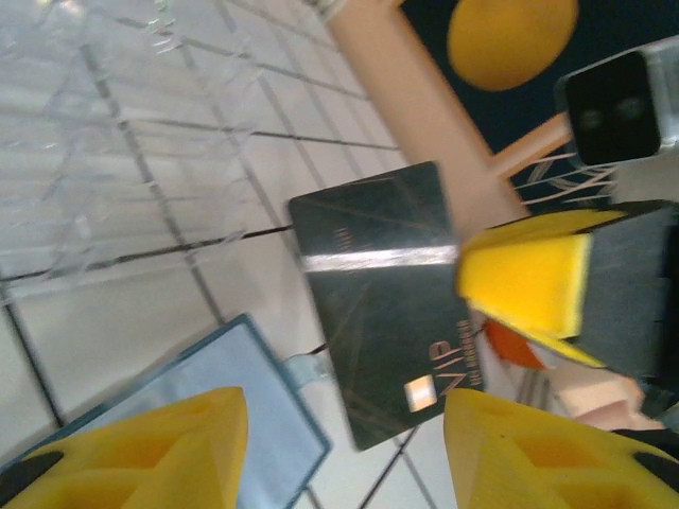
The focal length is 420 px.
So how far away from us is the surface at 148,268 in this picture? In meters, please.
About 0.238 m.

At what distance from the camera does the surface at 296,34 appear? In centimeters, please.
59.9 cm or so.

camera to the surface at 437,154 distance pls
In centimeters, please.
71.5 cm from the camera.

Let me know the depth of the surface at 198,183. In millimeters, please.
About 303 mm.

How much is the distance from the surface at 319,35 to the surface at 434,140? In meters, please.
Approximately 0.255 m.

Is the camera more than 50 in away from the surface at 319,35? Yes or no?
no

